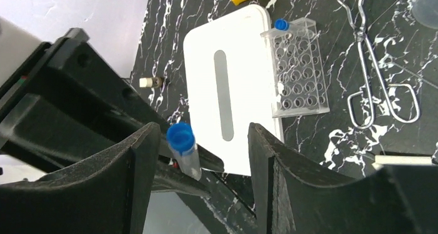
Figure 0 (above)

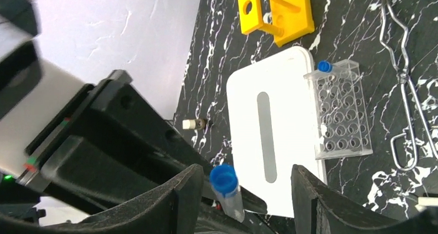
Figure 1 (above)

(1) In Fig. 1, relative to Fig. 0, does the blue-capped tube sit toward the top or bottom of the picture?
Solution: bottom
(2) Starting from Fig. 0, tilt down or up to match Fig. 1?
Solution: up
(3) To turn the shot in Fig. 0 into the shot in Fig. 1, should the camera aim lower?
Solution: no
